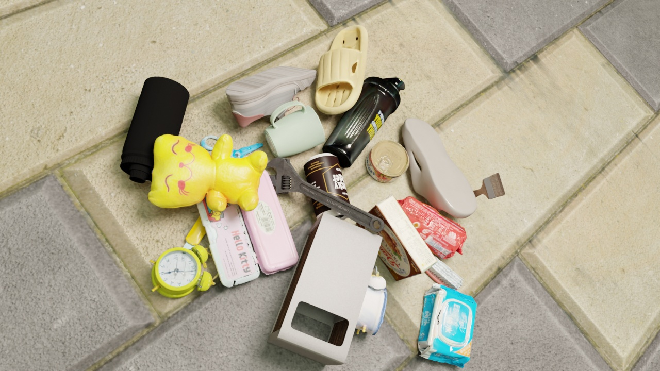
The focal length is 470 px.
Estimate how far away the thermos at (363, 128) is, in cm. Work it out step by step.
Edge pixels: (396, 77), (340, 166)
Physical span parallel to the image plane ≈ 22.4 cm
Span in the image = sqrt((396 - 340)^2 + (166 - 77)^2) = 105 px
Depth = focal length * physical span / span in the image = 470 * 22.4 / 105 = 100.3 cm
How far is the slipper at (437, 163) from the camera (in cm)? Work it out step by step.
Edge pixels: (406, 119), (467, 217)
Physical span parallel to the image plane ≈ 24.9 cm
Span in the image = sqrt((467 - 406)^2 + (217 - 119)^2) = 115 px
Depth = focal length * physical span / span in the image = 470 * 24.9 / 115 = 101.8 cm
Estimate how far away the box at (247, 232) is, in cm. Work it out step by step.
Edge pixels: (264, 170), (295, 264)
Physical span parallel to the image plane ≈ 18.3 cm
Span in the image = sqrt((295 - 264)^2 + (264 - 170)^2) = 99 px
Depth = focal length * physical span / span in the image = 470 * 18.3 / 99 = 86.9 cm
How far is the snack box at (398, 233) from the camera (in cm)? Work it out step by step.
Edge pixels: (375, 205), (422, 273)
Physical span parallel to the image plane ≈ 15.5 cm
Span in the image = sqrt((422 - 375)^2 + (273 - 205)^2) = 83 px
Depth = focal length * physical span / span in the image = 470 * 15.5 / 83 = 87.8 cm
